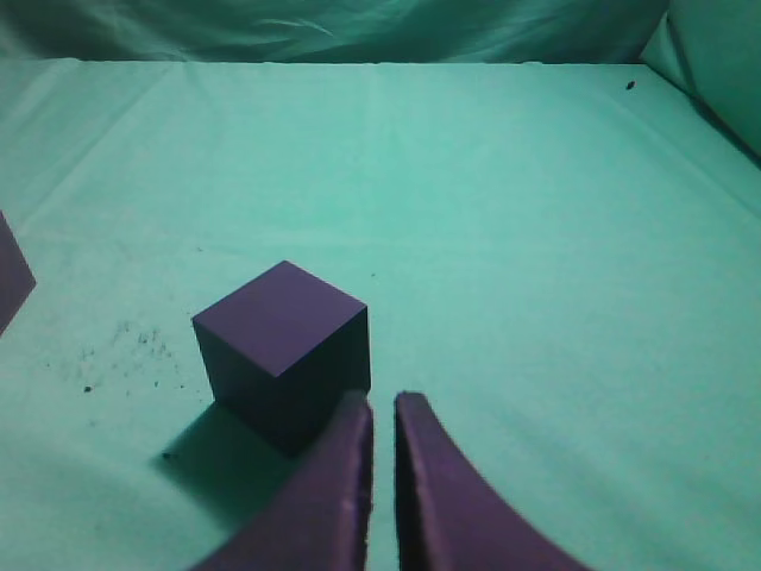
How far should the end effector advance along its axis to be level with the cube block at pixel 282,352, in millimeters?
98
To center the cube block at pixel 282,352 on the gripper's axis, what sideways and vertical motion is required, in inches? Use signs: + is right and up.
(-1.4, -2.2)
